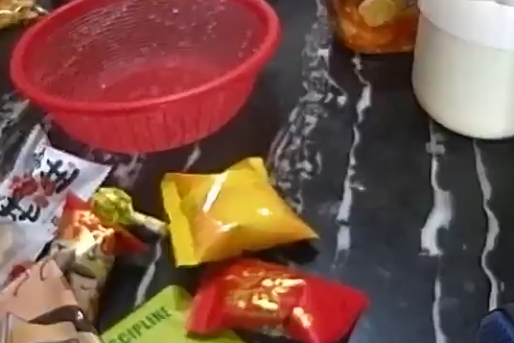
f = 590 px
For the red basket @ (143, 64) versus the yellow packet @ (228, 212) in the camera frame, the vertical direction is up.
Horizontally in the image, the yellow packet is, relative to the red basket @ (143, 64), to the right.
the depth move for the yellow packet to reach the red basket @ (143, 64), relative to the camera, is farther
